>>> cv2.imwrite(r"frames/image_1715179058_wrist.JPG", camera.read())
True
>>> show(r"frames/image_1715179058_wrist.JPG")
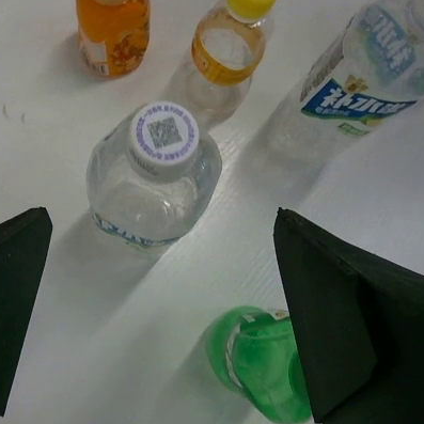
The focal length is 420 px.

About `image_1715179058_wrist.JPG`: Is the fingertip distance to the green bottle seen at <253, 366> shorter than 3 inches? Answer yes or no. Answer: No.
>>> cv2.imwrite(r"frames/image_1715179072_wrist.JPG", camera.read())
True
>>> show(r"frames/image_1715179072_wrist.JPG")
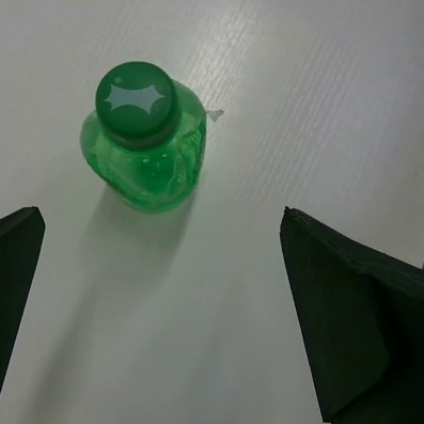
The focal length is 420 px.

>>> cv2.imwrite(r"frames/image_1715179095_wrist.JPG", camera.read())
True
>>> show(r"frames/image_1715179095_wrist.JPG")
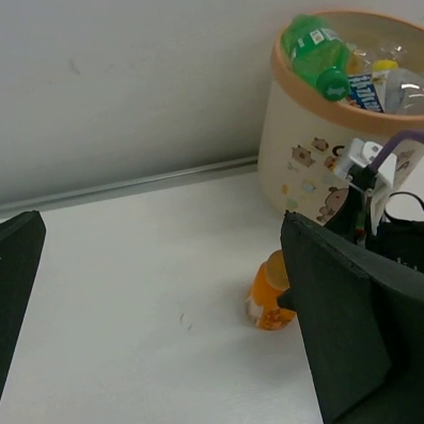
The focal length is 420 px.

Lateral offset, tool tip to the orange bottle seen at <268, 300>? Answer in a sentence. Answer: I'd say 4.5 inches to the right.
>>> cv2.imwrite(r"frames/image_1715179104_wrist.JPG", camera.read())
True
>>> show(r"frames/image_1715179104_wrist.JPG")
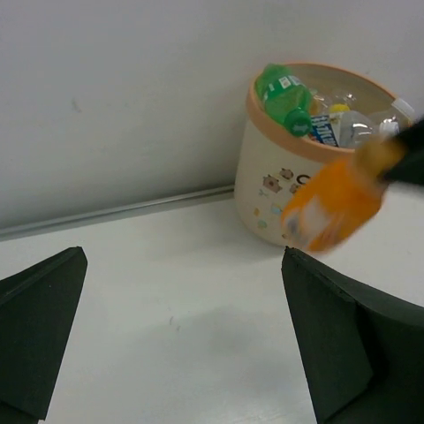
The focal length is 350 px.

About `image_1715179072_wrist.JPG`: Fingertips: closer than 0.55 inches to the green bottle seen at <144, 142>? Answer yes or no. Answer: No.
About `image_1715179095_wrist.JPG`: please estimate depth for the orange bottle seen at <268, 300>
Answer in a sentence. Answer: The depth is 19.1 inches.
